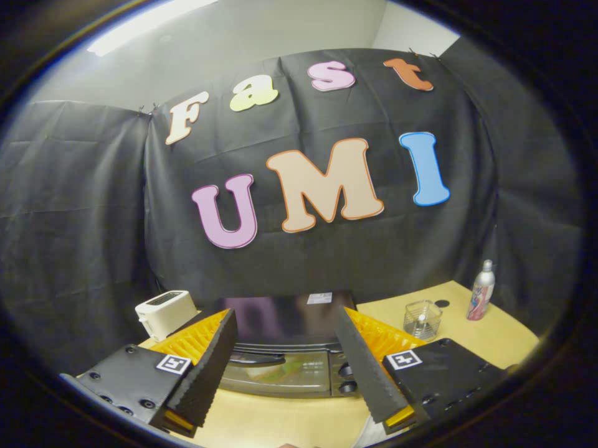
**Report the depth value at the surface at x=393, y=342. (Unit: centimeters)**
Roughly 8.3 centimeters.

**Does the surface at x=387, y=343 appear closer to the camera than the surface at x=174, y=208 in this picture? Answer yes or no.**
Yes.

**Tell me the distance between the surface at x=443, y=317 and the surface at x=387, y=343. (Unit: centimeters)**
Roughly 59.2 centimeters.

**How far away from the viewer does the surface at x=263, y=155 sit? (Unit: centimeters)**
Roughly 71.5 centimeters.

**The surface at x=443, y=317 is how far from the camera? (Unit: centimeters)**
Roughly 44.0 centimeters.

